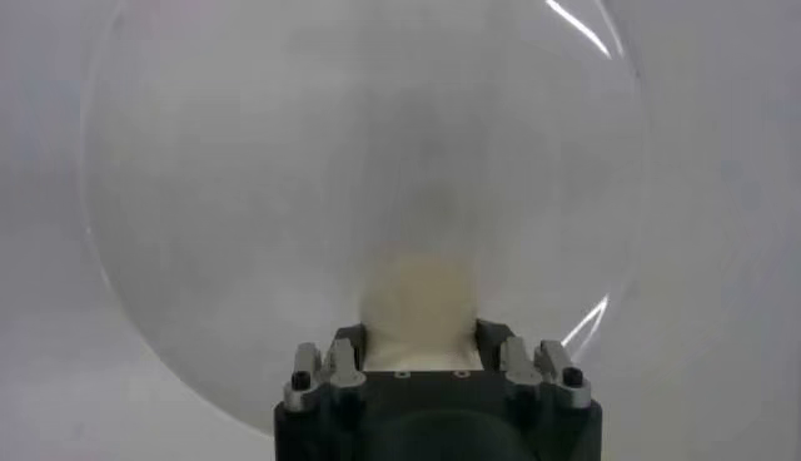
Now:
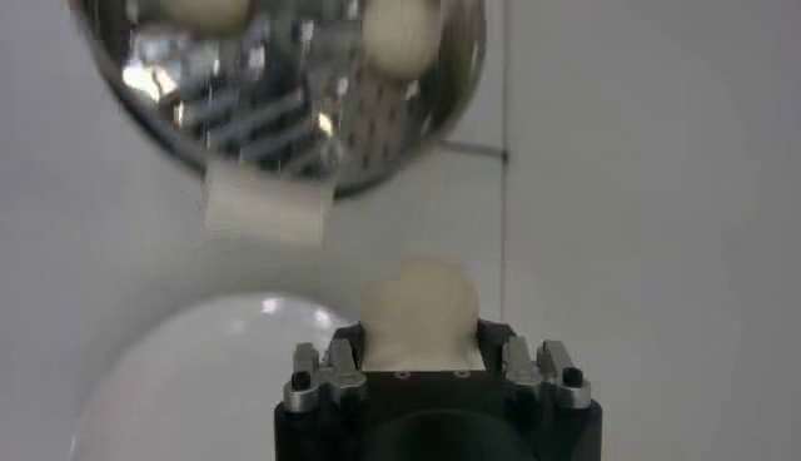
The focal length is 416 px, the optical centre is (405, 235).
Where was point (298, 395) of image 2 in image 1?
on the gripper
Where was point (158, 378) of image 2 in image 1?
[211, 53]
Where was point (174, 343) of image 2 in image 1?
out of view
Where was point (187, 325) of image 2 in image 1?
out of view
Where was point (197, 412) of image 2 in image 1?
[292, 122]
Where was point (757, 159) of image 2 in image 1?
out of view
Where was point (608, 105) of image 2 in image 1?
out of view
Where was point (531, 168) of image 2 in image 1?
out of view
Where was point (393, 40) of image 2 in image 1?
out of view
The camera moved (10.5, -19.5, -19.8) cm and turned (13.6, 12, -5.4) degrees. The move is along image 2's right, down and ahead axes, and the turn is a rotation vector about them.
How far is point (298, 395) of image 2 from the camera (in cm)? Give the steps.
Same point in image 1: it moves with the camera, so can't triangulate
Depth ~ 14.4 cm
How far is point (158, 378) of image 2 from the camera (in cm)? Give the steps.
Same point in image 1: (211, 53)
Lens distortion: small
Corrected for the turn = (211, 53) rotated by (-13.6, -12, 5.4) degrees = (129, 125)
Shift in y = 125 - 378 = -253 px
Pixels from centre = 125 - 235 = -110 px
Depth = (focal length * move down - pixels from centre * move ahead) / shift = (416 * (-19.5) - (-110) * (-19.8)) / (-253) = (-8112 - 2178) / (-253) = -10290 / (-253) = 40.7 cm
